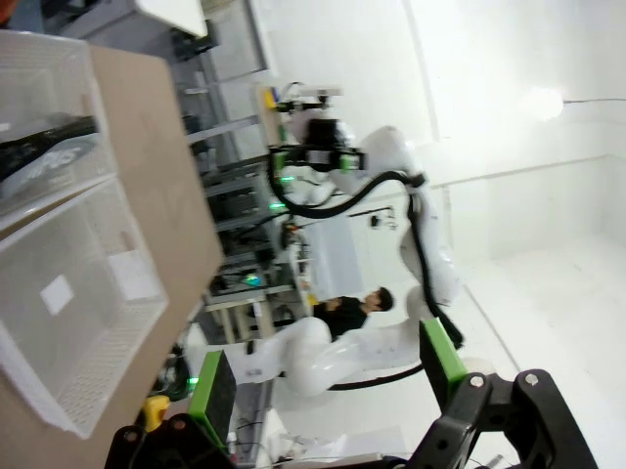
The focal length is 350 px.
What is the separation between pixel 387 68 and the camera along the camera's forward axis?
11.472 feet

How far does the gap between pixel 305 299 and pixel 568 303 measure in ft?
9.222

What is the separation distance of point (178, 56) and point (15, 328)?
128.04 inches

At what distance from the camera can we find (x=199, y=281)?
0.824m

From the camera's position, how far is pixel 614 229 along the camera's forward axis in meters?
3.607

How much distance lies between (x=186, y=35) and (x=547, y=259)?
4.825 meters

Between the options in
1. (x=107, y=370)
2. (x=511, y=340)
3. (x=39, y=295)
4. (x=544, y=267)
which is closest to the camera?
(x=39, y=295)

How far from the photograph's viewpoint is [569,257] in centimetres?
371.6

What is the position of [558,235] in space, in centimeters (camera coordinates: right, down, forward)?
(337.5, -5.6, 408.4)

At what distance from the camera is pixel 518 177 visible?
12.640 ft

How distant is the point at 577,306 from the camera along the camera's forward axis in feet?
9.632

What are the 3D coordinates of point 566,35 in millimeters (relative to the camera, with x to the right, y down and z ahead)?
(3091, -2498, 3006)

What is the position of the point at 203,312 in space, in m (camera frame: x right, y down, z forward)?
(-0.896, 0.590, 2.775)

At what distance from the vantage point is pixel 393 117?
12.248ft

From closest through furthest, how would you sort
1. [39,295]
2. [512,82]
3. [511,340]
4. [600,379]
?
[39,295]
[600,379]
[511,340]
[512,82]

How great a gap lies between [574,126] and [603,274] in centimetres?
186.5

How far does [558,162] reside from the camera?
3694 millimetres

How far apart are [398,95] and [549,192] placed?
2.353 metres

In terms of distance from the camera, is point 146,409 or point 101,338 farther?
point 146,409

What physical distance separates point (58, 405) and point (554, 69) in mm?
4860

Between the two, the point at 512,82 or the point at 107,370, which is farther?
the point at 512,82

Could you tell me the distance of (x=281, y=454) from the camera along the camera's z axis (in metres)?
1.080

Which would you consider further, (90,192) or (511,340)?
(511,340)
